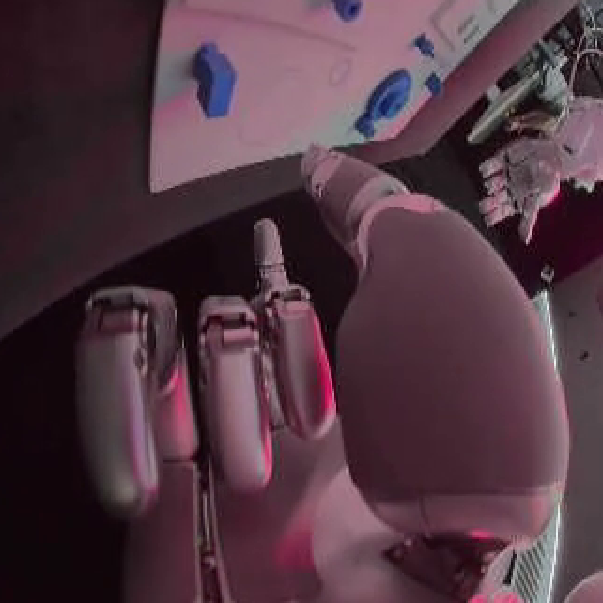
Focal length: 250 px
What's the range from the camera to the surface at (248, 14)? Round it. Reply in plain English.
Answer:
From where the picture was taken, the surface at (248, 14) is about 9 centimeters away.
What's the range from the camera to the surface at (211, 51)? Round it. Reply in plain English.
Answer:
From where the picture was taken, the surface at (211, 51) is about 10 centimeters away.
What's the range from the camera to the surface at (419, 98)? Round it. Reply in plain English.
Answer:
From where the picture was taken, the surface at (419, 98) is about 30 centimeters away.
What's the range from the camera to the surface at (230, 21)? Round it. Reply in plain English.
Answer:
From where the picture was taken, the surface at (230, 21) is about 9 centimeters away.
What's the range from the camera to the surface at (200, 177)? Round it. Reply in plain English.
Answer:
From where the picture was taken, the surface at (200, 177) is about 18 centimeters away.
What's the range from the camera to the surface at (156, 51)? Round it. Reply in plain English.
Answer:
From where the picture was taken, the surface at (156, 51) is about 9 centimeters away.
